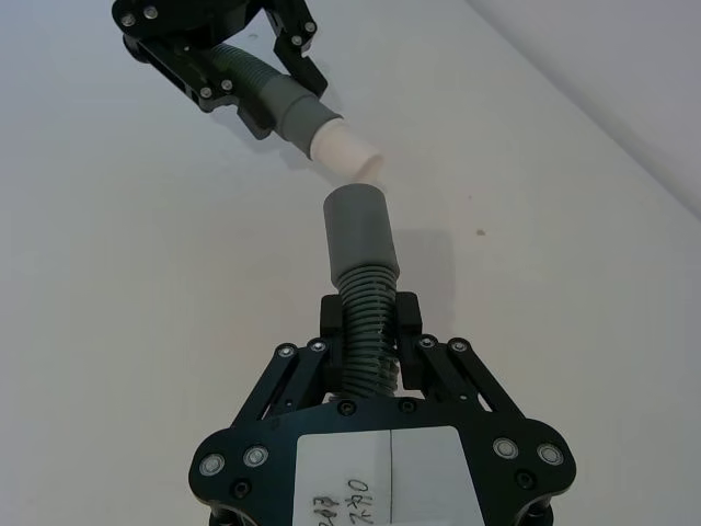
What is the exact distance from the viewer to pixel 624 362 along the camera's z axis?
0.235m

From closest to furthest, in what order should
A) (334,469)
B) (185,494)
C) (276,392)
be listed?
(334,469)
(276,392)
(185,494)

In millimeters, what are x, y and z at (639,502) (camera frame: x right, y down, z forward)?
(137, 115, 204)

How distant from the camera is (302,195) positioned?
0.279 meters

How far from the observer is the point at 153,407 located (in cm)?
21.9

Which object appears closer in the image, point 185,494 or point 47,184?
point 185,494

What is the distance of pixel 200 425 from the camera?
0.216m

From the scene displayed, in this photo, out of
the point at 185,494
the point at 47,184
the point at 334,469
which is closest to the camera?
the point at 334,469

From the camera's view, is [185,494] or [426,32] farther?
[426,32]

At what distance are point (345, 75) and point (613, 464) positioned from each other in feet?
1.006

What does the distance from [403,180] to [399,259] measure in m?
0.060

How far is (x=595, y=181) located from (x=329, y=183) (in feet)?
0.597

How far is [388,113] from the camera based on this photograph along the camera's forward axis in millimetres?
316

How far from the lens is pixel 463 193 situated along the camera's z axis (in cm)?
28.4

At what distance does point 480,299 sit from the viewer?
0.818 feet

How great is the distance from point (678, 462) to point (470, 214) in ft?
0.557

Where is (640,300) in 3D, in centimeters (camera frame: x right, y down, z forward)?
(17.0, 2.2, 25.2)

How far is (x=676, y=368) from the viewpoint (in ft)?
0.768

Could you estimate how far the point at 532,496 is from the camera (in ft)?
0.306

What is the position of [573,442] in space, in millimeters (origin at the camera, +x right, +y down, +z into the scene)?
(112, 91, 215)

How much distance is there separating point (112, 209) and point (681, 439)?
348 mm

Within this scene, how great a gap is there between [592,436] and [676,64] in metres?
0.273
